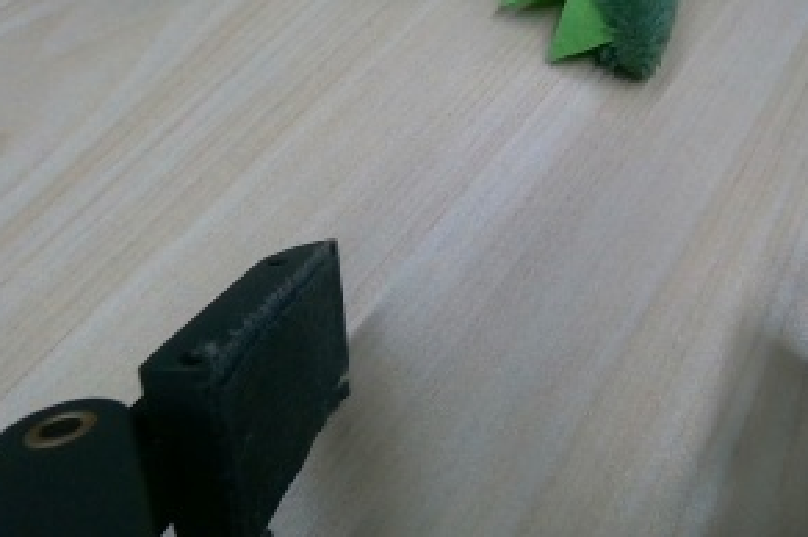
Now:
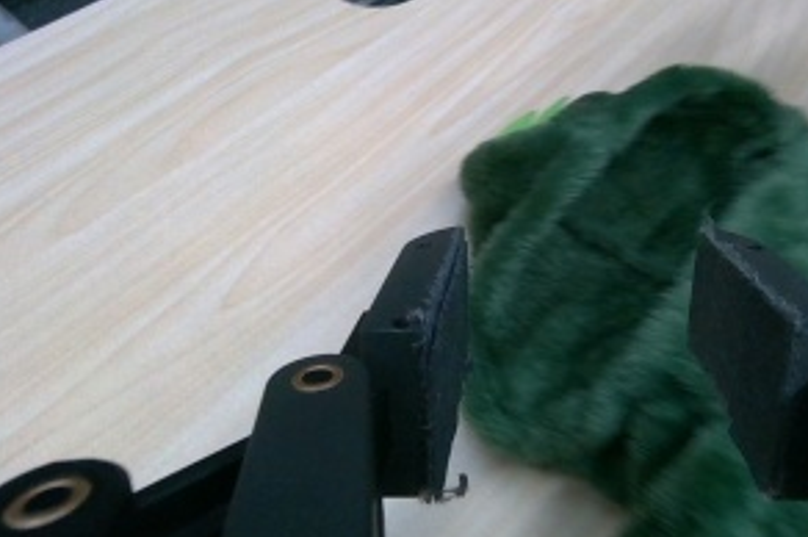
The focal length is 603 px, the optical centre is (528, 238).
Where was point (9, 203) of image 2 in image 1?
out of view
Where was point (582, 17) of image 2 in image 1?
out of view
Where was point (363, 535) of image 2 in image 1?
on the gripper
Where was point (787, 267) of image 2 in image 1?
on the gripper
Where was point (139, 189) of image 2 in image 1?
out of view
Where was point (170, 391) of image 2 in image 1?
out of view
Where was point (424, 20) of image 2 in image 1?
out of view
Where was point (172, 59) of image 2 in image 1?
out of view
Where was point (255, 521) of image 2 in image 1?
on the gripper
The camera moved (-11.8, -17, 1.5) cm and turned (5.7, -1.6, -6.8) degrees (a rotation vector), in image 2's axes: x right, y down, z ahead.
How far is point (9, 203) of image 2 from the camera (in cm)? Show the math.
In image 1: out of view, so can't triangulate
Depth ≈ 21.6 cm
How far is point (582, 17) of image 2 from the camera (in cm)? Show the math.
In image 1: out of view, so can't triangulate
Depth ≈ 28.6 cm
